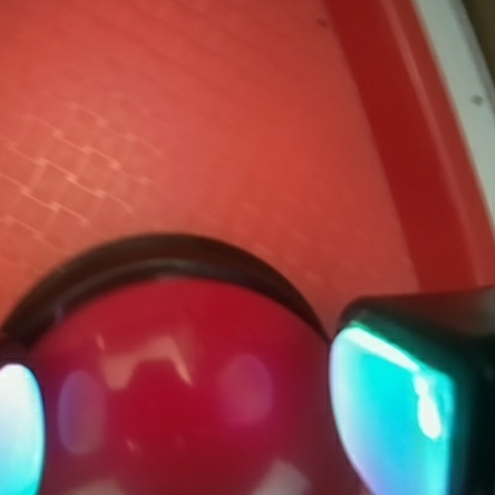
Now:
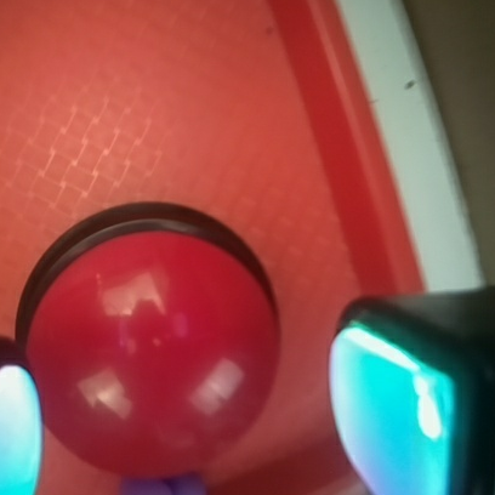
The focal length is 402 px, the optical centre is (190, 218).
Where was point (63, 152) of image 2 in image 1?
[57, 163]
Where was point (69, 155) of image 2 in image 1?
[65, 168]
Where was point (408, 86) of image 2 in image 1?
[476, 100]
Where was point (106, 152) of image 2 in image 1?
[116, 165]
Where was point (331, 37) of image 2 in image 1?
[407, 29]
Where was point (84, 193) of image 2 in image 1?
[84, 220]
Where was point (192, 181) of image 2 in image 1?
[228, 207]
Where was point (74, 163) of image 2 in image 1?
[72, 178]
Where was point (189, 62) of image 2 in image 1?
[226, 54]
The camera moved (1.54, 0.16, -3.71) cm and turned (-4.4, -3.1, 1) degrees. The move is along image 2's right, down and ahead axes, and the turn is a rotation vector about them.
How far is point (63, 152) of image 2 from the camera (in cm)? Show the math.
Same point in image 1: (57, 163)
Lens distortion: small
Corrected for the turn = (57, 163) rotated by (4.4, 3.1, -1) degrees = (78, 134)
Parallax in y = 134 - 152 = -18 px
Pixels from centre = 134 - 218 = -84 px
Depth = (focal length * move down - pixels from centre * move ahead) / parallax = (402 * 0.16 - (-84) * (-3.71)) / (-18) = (64.32 - 311.64) / (-18) = -247.32 / (-18) = 13.7 cm
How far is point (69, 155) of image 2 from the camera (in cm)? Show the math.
Same point in image 1: (65, 168)
Lens distortion: small
Corrected for the turn = (65, 168) rotated by (4.4, 3.1, -1) degrees = (86, 139)
Parallax in x = 86 - 69 = 17 px
Pixels from centre = 86 - 190 = -104 px
Depth = (focal length * move right - pixels from centre * move ahead) / parallax = (402 * 1.54 - (-104) * (-3.71)) / 17 = (619.08 - 385.84) / 17 = 233.24 / 17 = 13.7 cm
